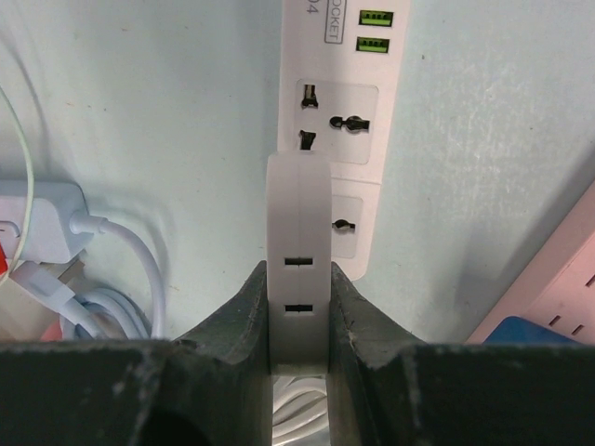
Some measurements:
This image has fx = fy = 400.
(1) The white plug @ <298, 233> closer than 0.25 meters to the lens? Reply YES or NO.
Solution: YES
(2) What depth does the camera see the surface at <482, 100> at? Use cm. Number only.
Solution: 18.6
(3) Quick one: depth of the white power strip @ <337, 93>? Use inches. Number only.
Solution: 6.5
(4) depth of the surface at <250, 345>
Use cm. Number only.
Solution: 8.0
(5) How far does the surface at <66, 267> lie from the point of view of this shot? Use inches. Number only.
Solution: 10.4
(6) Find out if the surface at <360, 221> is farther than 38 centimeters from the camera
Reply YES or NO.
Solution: NO
